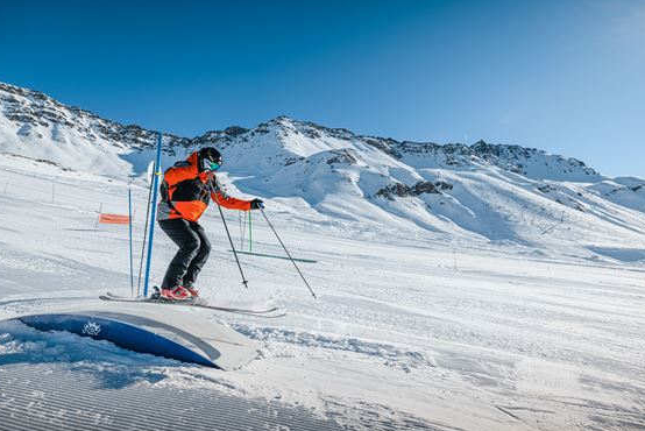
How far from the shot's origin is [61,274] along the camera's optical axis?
594cm

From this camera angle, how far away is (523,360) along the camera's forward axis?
3.76 m

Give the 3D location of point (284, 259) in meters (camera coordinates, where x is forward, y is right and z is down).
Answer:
(11.00, -1.05, 1.21)

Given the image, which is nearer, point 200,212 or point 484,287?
point 200,212

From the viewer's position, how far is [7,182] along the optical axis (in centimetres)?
3101

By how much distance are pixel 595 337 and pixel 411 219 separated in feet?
220

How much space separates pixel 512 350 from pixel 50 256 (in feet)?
24.3

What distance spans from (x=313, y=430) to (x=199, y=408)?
24.4 inches

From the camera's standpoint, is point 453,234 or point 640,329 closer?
point 640,329

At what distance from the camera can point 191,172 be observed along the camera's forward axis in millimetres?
4935

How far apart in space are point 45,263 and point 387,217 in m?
64.7

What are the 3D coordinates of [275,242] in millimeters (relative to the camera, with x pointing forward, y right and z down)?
(18436, -2204, 1275)

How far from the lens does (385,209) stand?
76400 millimetres

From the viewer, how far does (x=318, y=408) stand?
2293mm

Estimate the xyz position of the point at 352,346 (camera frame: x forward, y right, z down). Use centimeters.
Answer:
(364, 27, 120)

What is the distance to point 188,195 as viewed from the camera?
4.95 metres

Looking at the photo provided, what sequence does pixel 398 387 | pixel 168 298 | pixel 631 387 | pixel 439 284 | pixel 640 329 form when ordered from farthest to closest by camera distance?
pixel 439 284 → pixel 640 329 → pixel 168 298 → pixel 631 387 → pixel 398 387

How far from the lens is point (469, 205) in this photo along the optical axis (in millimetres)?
79143

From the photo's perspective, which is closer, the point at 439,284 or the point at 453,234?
the point at 439,284

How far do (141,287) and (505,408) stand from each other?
5.40 meters

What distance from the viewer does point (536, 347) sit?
430 cm

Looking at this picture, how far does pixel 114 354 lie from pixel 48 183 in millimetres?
42678

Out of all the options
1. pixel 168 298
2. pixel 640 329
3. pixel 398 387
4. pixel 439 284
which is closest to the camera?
pixel 398 387
